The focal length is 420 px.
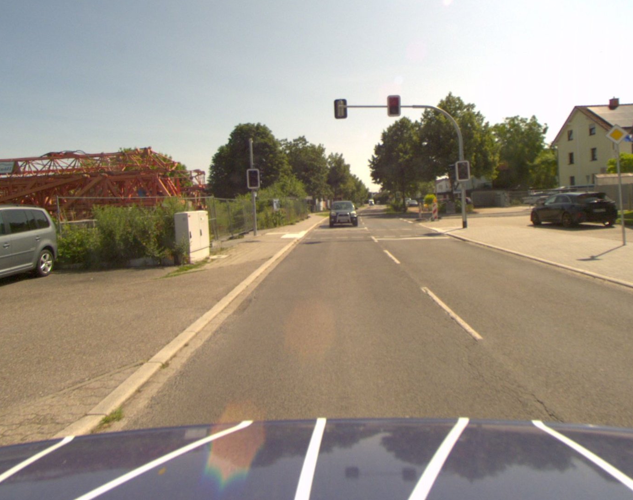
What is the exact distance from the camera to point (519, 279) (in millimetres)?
8807

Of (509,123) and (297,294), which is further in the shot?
(509,123)

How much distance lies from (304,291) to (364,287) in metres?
1.22

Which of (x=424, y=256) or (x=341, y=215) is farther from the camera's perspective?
(x=341, y=215)

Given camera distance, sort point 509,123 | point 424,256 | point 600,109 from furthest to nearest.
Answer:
point 509,123 > point 600,109 > point 424,256

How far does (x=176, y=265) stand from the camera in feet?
37.5

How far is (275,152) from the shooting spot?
218 ft

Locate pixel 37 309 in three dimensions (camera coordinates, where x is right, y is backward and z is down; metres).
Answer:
(-4.74, -7.36, 0.98)

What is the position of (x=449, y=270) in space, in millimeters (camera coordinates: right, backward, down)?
(3210, -10180, 462)

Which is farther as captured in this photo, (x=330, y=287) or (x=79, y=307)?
(x=330, y=287)

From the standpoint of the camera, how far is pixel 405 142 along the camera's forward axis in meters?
51.3

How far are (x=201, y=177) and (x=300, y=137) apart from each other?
178 ft

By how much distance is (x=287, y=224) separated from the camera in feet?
97.8

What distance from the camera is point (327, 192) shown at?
7432cm

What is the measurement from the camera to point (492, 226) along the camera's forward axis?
23039 millimetres

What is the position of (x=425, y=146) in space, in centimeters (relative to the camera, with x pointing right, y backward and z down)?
(1143, -4257, -1077)

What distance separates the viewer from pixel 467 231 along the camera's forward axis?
20.4m

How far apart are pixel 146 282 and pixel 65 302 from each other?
1952 mm

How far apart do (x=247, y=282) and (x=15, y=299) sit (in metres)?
4.31

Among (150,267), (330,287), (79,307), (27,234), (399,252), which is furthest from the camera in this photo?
(399,252)

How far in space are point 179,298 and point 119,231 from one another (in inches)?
163

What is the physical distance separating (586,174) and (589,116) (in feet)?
21.2

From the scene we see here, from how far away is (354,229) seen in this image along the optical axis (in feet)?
83.3
